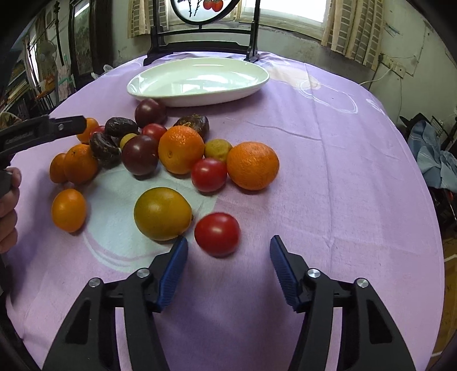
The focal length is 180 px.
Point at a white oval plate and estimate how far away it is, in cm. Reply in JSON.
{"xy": [189, 81], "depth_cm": 28.5}
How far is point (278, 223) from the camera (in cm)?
13.7
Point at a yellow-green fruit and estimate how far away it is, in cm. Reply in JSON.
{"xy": [162, 214], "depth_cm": 10.3}
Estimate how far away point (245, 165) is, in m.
0.133
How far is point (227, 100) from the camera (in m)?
0.213
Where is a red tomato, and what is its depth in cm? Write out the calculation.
Position in the image: (216, 233)
Edge pixels: (196, 225), (238, 242)
Size in pixels = √((238 - 196)² + (242 - 225)²) = 45 px
True size ≈ 2.9 cm
Depth = focal length × true size / size in pixels = 180 × 2.9 / 45 = 11.6 cm
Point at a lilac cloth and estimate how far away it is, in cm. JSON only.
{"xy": [348, 201], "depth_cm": 15.1}
